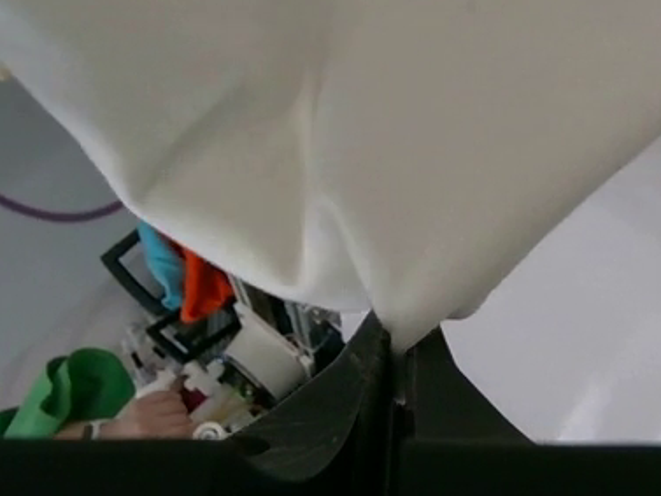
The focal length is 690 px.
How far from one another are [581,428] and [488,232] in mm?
446

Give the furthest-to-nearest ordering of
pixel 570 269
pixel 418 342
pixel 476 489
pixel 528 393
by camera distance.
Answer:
pixel 528 393 > pixel 570 269 > pixel 418 342 > pixel 476 489

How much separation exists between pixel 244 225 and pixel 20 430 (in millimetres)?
818

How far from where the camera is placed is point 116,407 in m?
0.866

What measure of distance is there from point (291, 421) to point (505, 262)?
2.48 inches

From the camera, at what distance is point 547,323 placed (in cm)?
43.8

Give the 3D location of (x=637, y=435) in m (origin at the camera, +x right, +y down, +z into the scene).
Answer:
(0.213, 0.131, 0.457)

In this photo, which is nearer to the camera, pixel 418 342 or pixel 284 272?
pixel 418 342

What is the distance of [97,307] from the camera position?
8.107 ft

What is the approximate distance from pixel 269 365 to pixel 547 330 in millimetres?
550

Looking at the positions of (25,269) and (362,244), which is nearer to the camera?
(362,244)

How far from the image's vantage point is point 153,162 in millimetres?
161

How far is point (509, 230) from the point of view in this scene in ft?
0.417

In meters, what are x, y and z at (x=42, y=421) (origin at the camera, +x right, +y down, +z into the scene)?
(-0.331, 0.201, 0.862)

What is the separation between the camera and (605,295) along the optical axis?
1.198 feet

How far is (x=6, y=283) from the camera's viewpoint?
95.36 inches

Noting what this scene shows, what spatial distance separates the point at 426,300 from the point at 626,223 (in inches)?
8.57

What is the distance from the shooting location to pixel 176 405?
2.980 feet

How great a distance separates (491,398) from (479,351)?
82mm

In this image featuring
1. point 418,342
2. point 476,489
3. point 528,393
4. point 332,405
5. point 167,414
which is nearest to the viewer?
point 476,489

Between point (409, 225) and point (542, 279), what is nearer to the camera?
point (409, 225)

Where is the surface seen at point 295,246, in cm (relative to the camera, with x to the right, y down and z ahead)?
(-0.7, 0.0, 15.3)

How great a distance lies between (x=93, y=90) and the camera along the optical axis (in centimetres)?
15.9
